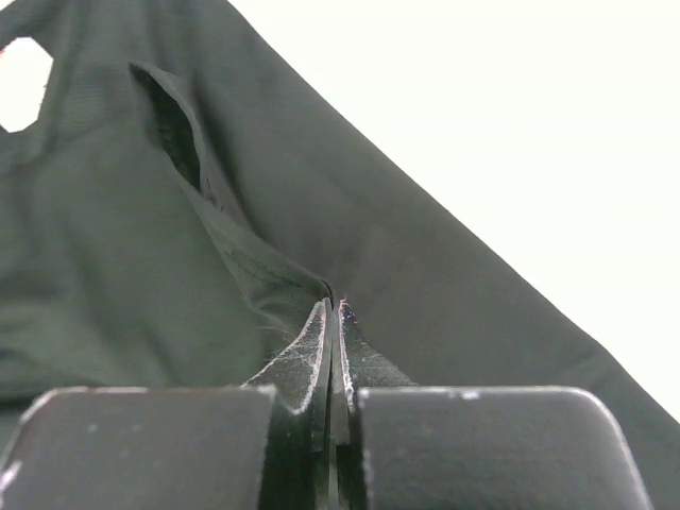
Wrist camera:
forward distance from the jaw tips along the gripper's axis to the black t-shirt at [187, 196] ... 6 cm
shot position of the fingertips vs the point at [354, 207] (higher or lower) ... lower
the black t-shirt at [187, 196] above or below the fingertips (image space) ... above
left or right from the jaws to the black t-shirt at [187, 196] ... left
